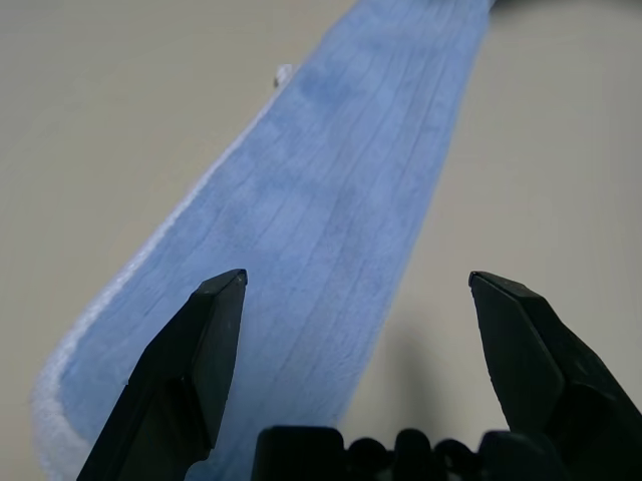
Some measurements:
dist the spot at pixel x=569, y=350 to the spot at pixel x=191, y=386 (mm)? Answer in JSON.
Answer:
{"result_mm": 69}
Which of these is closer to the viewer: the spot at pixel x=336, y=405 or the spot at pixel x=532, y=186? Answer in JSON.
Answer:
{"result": "spot at pixel x=336, y=405"}
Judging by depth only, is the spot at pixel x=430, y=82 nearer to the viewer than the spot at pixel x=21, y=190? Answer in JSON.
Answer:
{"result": false}
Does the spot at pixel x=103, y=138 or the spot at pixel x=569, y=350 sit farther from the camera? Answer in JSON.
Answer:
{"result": "spot at pixel x=103, y=138"}
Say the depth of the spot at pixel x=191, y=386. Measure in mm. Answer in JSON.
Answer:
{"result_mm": 66}
